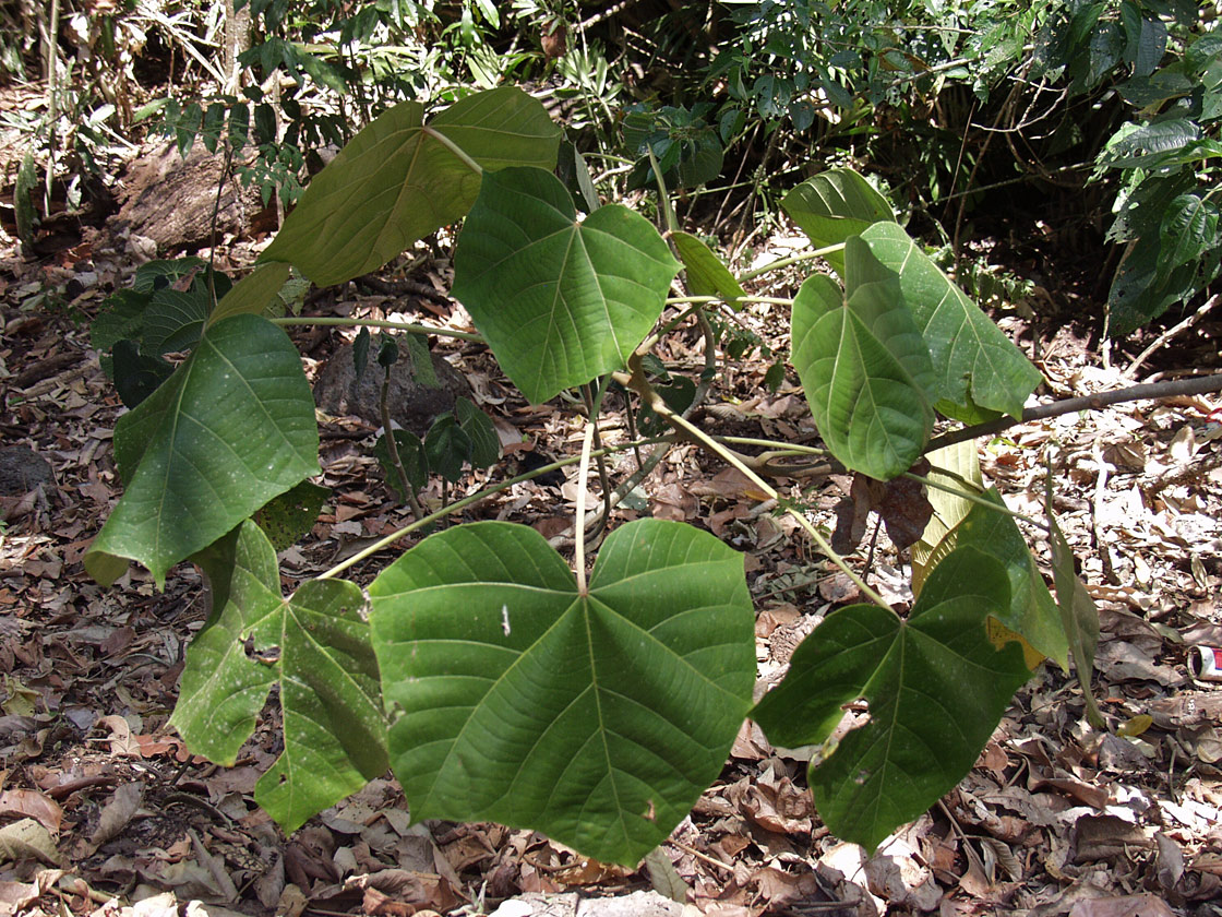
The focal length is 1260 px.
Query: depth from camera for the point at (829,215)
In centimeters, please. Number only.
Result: 136
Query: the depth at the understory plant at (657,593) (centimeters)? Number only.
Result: 99
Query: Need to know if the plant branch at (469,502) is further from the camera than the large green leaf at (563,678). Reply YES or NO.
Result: YES
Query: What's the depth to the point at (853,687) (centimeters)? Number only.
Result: 104
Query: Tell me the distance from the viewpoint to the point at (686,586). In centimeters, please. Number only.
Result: 98
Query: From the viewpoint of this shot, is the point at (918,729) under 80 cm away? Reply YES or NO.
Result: NO
